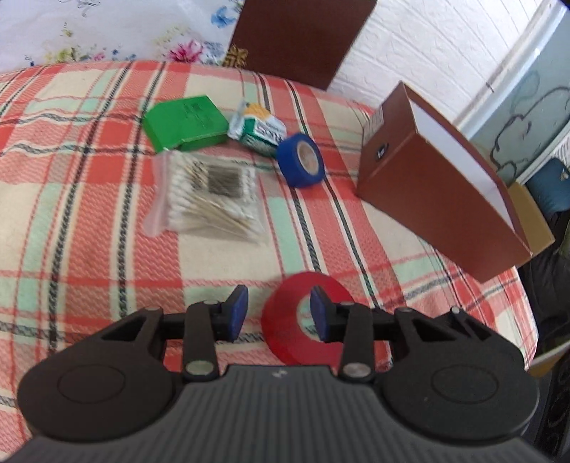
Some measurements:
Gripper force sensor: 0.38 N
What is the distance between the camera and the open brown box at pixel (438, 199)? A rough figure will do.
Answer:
24 centimeters.
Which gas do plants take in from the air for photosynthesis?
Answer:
Plants take in carbon dioxide for photosynthesis.
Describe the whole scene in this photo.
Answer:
A black gripper reaches in from the bottom of the view over a table covered with striped and floral cloth. Several small items lie on the cloth, including a round red object, a blue one, a green one and a clear plastic packet. An open brown box sits on the right.
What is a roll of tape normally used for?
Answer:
It is used for sticking or sealing things together.
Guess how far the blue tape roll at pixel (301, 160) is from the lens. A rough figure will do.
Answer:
24 centimeters.
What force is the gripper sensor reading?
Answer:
0.38 N
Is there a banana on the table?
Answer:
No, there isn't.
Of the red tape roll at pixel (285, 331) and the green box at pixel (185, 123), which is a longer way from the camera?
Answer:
The green box.
